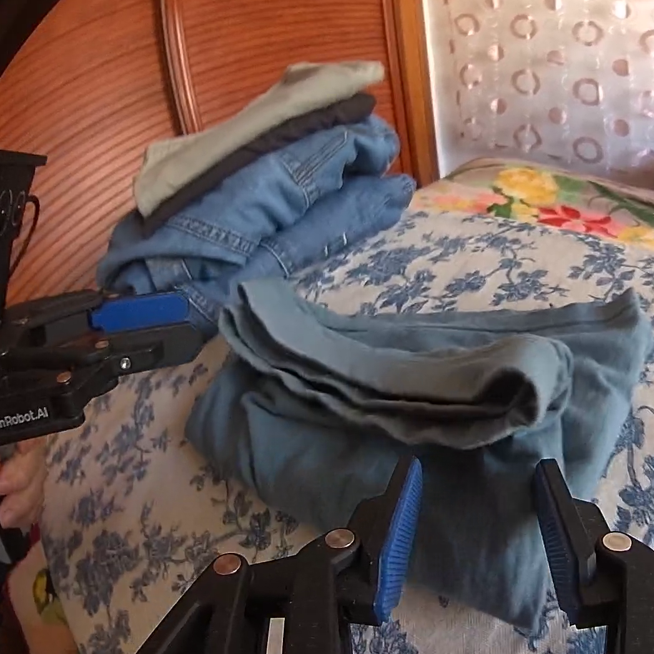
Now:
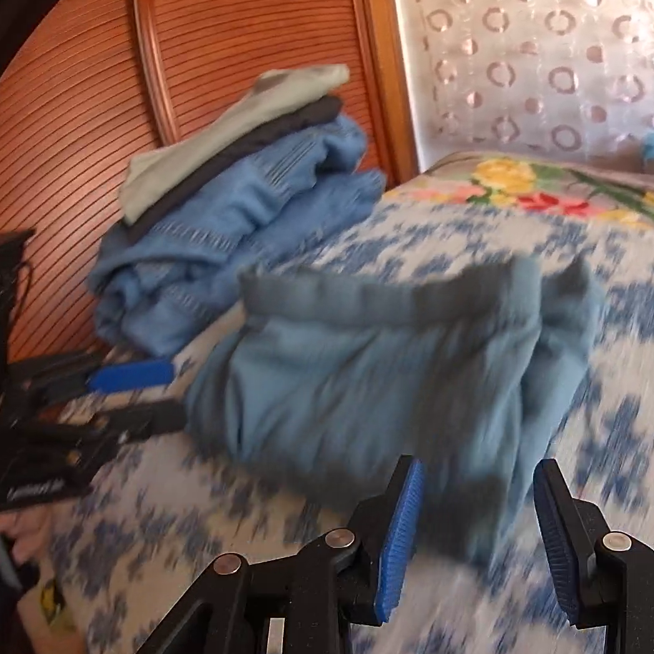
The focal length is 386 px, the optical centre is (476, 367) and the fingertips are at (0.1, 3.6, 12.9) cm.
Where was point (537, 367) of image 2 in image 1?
[585, 407]
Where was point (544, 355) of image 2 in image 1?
[592, 393]
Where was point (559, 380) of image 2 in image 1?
[606, 422]
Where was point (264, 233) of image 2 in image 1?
[287, 235]
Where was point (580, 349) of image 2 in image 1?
[626, 386]
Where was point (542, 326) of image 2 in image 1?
[584, 357]
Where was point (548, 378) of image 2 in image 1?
[596, 420]
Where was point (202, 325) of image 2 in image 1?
[217, 328]
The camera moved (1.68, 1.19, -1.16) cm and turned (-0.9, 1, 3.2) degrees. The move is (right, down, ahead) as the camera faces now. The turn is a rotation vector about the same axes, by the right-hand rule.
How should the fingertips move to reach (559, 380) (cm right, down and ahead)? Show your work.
Match in image 1: (606, 422)
Lens distortion: too large to triangulate
Depth ~ 16.5 cm
Right of the camera = (x - centre x) * depth / focal length = (559 - 476) * 16.5 / 386 = 3.5 cm
Down from the camera = (y - centre y) * depth / focal length = (380 - 367) * 16.5 / 386 = 0.6 cm
From the fingertips = (right, down, depth) - fingertips = (3.5, 0.6, 16.5) - (0.1, 3.6, 12.9) = (3.4, -3.0, 3.6) cm
Between the fingers? no
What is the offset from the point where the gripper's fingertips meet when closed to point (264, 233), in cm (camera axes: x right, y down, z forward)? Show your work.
Match in image 1: (287, 235)
Lens distortion: too large to triangulate
Depth ~ 26.9 cm
Right of the camera ~ -17.4 cm
Down from the camera ~ -11.0 cm
From the fingertips = (right, down, depth) - fingertips = (-17.4, -11.0, 26.9) - (0.1, 3.6, 12.9) = (-17.5, -14.6, 14.0) cm
Between the fingers? no
